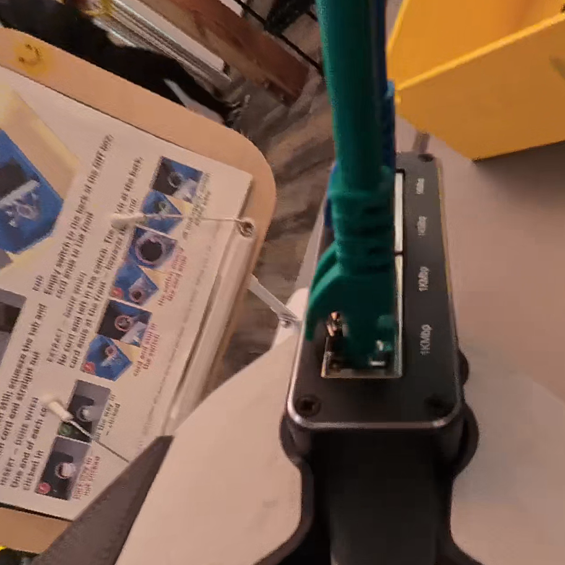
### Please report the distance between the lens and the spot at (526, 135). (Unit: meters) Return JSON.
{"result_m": 0.352}

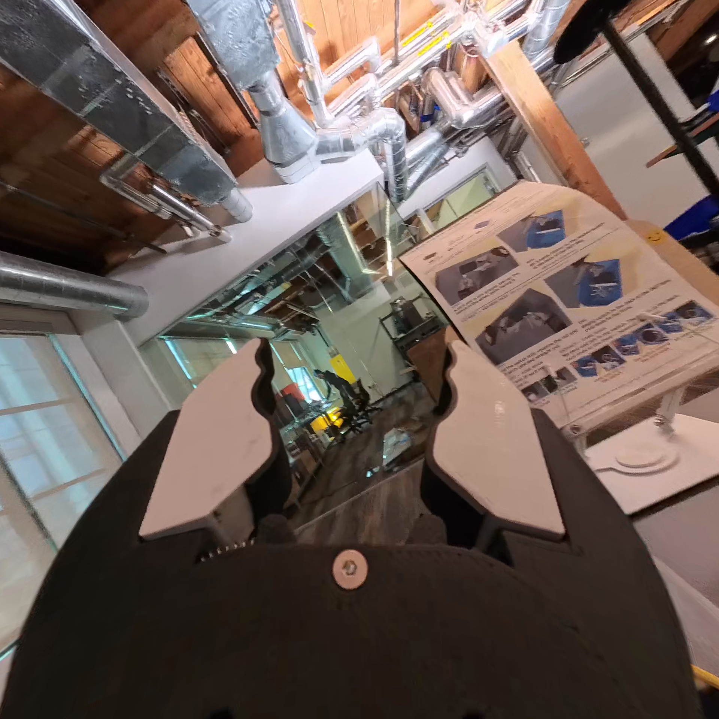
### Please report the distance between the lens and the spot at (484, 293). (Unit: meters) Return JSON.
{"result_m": 0.484}

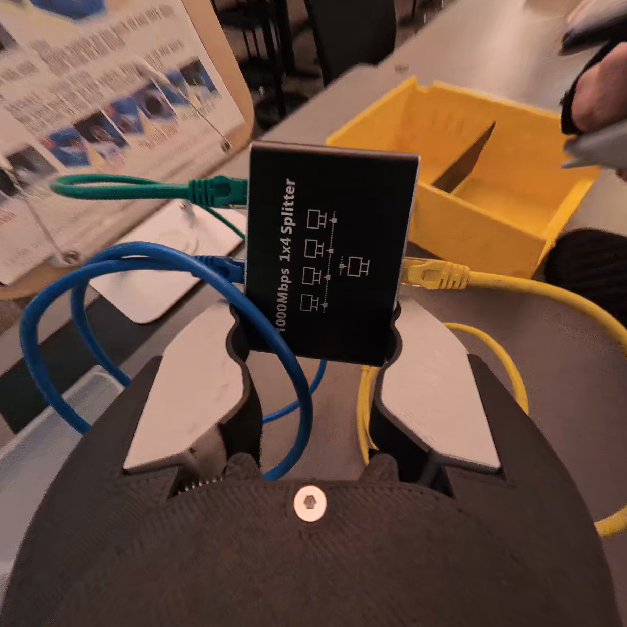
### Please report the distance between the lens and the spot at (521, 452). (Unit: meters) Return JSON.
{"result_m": 0.061}

